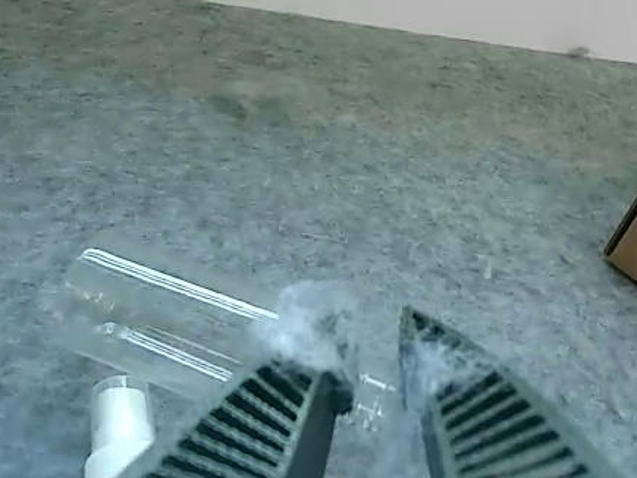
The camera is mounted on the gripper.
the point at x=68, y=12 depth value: 39.7 centimetres
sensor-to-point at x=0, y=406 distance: 21.8 centimetres
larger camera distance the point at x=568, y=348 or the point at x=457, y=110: the point at x=457, y=110
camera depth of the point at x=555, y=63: 44.5 centimetres
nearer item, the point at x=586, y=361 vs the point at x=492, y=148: the point at x=586, y=361
